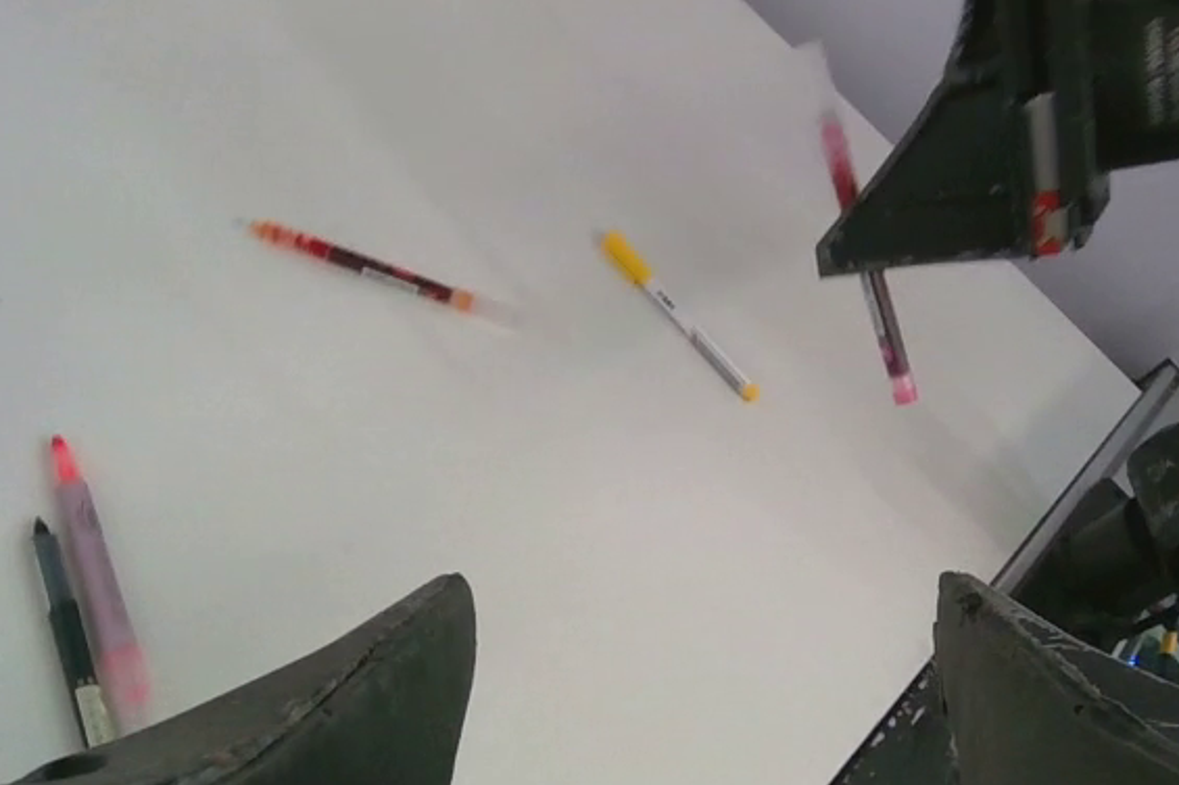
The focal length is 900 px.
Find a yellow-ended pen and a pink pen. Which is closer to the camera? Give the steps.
Yellow-ended pen: at (620, 253), depth ≈ 56.8 cm
Pink pen: at (122, 671), depth ≈ 33.4 cm
Comparison: 33.4 < 56.8
Answer: pink pen
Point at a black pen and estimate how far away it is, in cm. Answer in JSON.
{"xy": [61, 600], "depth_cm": 33.5}
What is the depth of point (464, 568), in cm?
41.8
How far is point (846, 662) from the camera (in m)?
0.48
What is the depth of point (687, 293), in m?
0.58
